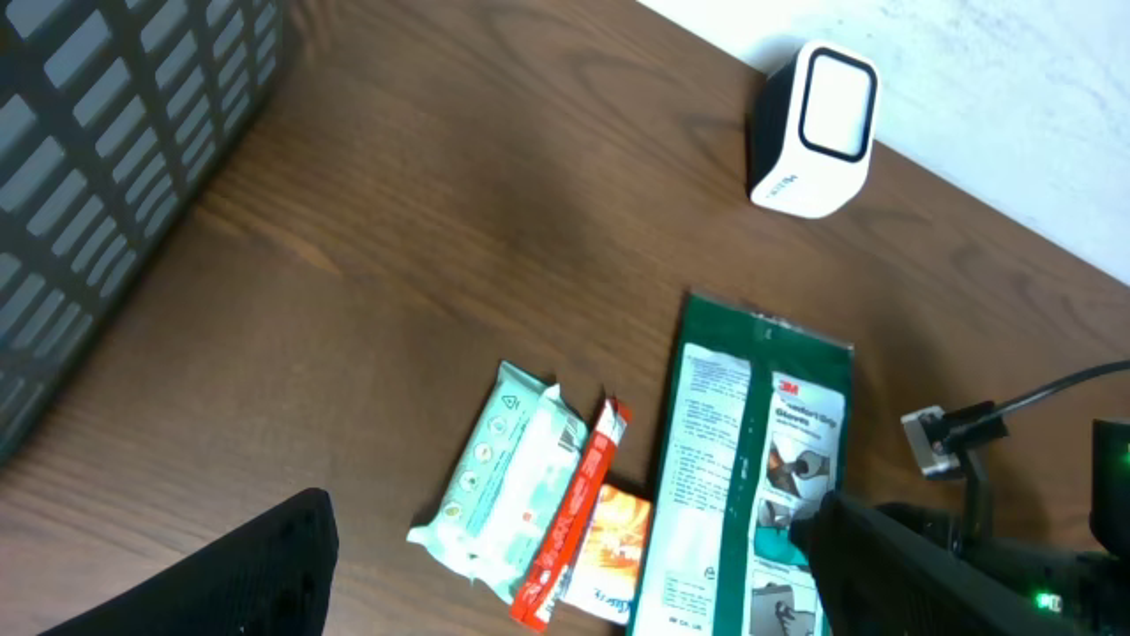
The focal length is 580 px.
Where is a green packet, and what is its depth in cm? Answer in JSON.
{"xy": [484, 532], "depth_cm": 33.3}
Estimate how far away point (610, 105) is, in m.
0.48
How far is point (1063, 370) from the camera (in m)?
0.61
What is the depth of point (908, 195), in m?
0.59
